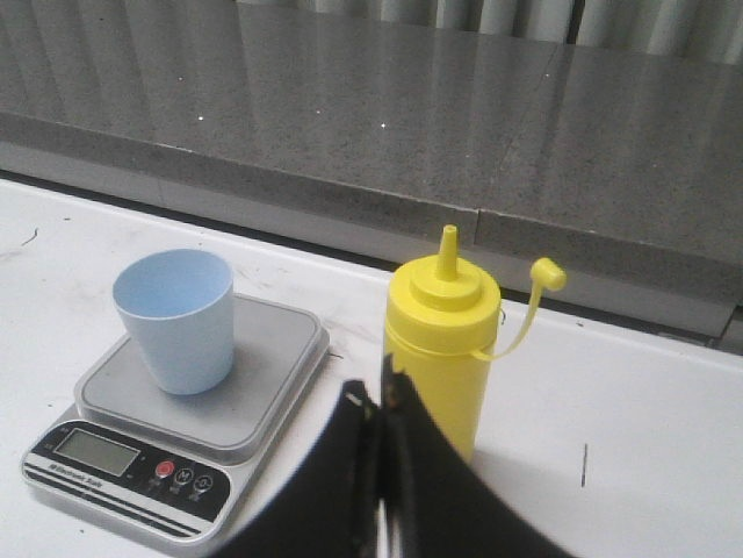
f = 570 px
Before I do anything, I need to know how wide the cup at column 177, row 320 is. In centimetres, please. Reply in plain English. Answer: The cup at column 177, row 320 has a width of 6.5 centimetres.
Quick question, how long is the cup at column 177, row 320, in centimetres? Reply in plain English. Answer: Along its longest axis, the cup at column 177, row 320 measures 9.9 centimetres.
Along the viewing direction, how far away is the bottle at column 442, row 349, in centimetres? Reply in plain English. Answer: The camera is separated from the bottle at column 442, row 349 by 29.8 centimetres.
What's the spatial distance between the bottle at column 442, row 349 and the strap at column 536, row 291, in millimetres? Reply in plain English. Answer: In the real scene, the bottle at column 442, row 349 and the strap at column 536, row 291 are separated by 73 millimetres, point to point.
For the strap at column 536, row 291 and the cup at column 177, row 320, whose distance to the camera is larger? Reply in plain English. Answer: Between the strap at column 536, row 291 and the cup at column 177, row 320, the more distant from the lens is the cup.
